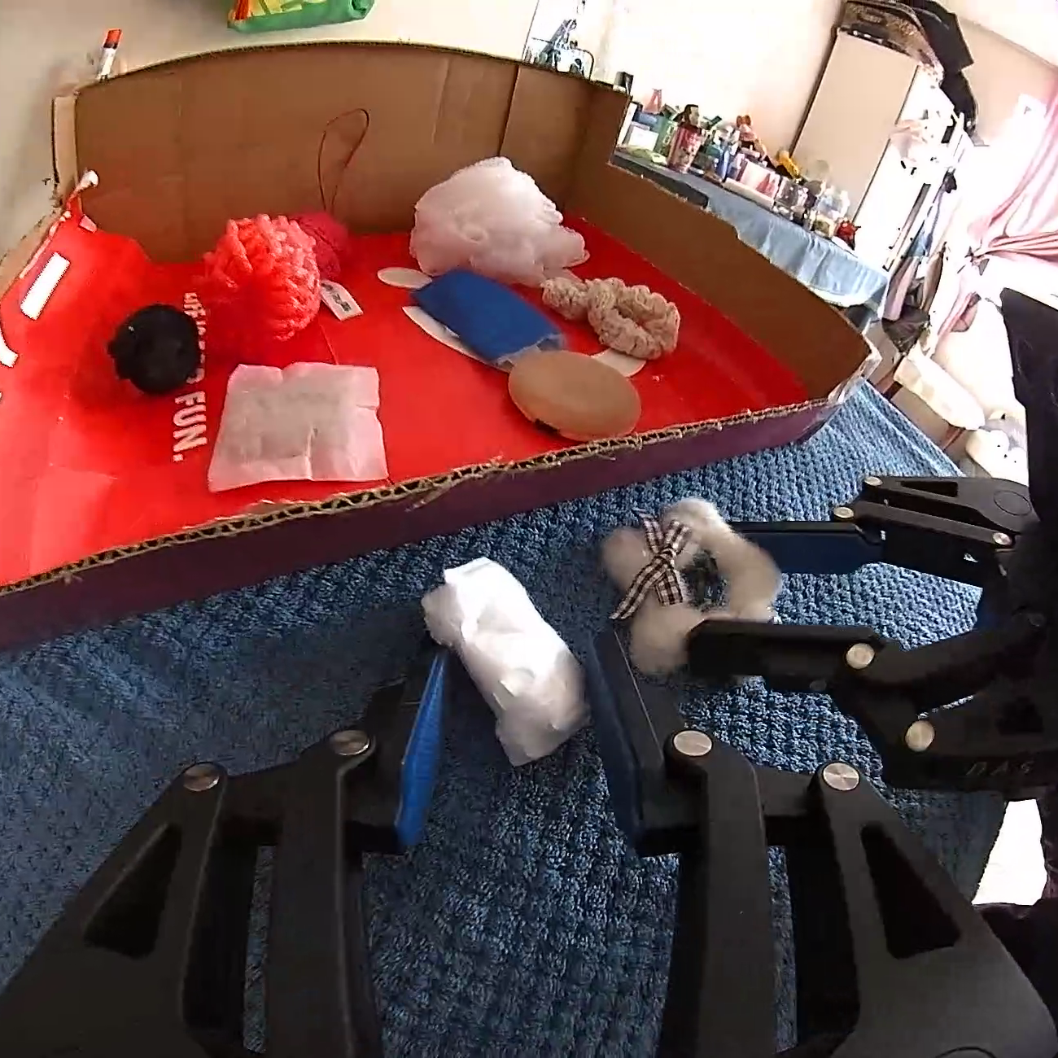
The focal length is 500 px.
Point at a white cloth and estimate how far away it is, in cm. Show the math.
Pixel: (483, 615)
Edge pixels: (455, 568), (562, 742)
Span in the image = √((562 − 455)² + (742 − 568)²) = 204 px
True span ≈ 4.7 cm
Depth = focal length × true span / span in the image = 500 × 4.7 / 204 = 11.5 cm
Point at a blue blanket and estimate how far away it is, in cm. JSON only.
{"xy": [519, 934], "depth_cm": 8.3}
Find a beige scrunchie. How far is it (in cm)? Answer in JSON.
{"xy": [632, 321], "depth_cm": 23.8}
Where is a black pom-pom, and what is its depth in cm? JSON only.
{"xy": [153, 347], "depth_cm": 13.4}
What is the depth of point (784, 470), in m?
0.217
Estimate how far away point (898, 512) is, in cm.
13.7
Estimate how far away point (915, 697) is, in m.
0.086
